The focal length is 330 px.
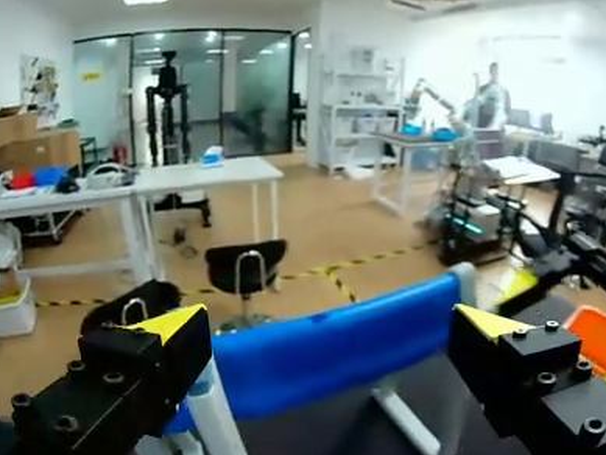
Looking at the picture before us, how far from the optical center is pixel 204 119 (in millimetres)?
5301

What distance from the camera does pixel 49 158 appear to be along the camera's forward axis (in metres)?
2.154

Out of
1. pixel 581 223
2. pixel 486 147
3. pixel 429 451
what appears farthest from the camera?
pixel 486 147

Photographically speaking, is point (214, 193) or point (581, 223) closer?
point (581, 223)

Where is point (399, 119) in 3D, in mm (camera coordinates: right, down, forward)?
(1458, -1625, 4666)

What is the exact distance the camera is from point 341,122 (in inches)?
173.89

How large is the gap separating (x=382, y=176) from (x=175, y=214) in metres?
2.780

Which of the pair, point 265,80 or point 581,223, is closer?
point 581,223

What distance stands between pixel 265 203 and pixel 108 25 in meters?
4.282

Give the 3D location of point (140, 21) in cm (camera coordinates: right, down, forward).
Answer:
(-283.2, -334.8, 428.4)

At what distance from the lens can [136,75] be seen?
464.2cm

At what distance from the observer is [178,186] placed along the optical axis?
156.4cm

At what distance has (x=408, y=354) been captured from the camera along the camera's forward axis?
25.2 centimetres

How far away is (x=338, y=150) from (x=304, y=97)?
1.838 metres

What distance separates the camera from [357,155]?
182.01 inches

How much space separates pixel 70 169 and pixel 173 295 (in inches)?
81.92

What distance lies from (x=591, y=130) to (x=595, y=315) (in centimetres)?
493.9

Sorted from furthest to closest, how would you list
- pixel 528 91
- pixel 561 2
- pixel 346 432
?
pixel 528 91, pixel 561 2, pixel 346 432

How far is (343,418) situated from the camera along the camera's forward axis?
0.416 meters

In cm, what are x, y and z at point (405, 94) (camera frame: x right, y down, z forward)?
(159.8, -206.3, 468.8)

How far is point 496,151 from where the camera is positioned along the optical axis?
6.501ft

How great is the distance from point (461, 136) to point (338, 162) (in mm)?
2187

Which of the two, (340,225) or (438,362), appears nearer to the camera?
(438,362)
